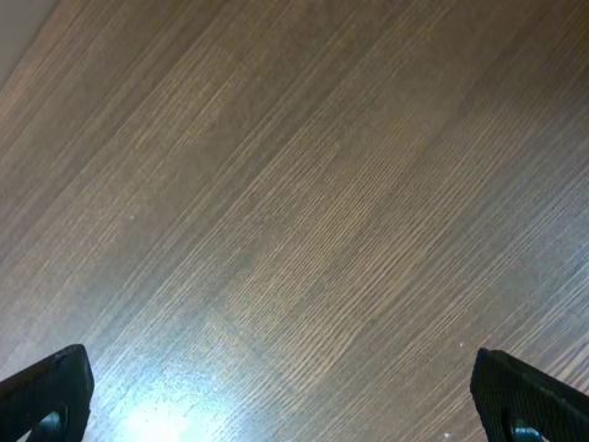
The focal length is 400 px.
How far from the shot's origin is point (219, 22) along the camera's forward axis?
0.330 m

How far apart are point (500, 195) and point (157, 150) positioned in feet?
0.894

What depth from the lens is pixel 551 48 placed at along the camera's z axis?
0.286m

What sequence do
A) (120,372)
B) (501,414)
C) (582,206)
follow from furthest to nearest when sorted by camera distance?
(120,372) > (582,206) > (501,414)

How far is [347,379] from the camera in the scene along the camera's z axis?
0.303 meters

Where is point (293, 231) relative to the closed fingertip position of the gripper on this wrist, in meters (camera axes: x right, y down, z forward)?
(0.000, -0.026, 0.219)

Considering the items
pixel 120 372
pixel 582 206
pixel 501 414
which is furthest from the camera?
pixel 120 372

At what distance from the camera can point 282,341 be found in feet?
1.026

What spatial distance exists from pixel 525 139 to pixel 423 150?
0.234ft

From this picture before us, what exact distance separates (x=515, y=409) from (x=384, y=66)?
276mm

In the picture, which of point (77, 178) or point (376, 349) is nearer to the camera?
point (376, 349)

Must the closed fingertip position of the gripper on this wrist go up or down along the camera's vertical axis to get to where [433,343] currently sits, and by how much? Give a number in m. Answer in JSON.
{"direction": "down", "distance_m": 0.055}

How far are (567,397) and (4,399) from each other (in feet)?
0.313

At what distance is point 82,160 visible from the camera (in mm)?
348

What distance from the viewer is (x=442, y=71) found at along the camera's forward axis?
0.298 meters

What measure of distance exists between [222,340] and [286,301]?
6.2 centimetres

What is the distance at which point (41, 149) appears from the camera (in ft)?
1.167

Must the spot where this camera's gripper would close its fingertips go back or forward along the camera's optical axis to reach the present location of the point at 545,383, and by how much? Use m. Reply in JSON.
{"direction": "back", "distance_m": 0.022}

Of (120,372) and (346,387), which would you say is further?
(120,372)

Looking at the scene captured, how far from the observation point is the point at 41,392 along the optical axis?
0.074 meters

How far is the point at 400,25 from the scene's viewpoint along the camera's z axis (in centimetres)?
30.5

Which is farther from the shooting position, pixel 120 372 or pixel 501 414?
pixel 120 372

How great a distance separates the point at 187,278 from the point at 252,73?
6.94 inches

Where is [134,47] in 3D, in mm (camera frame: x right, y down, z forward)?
(-139, -151, 343)

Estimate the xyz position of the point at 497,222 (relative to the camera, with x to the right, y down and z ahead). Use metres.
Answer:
(0.147, 0.001, 0.288)

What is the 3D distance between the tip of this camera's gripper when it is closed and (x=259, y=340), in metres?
0.231

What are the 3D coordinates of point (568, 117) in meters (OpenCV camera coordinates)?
(0.195, -0.074, 0.282)
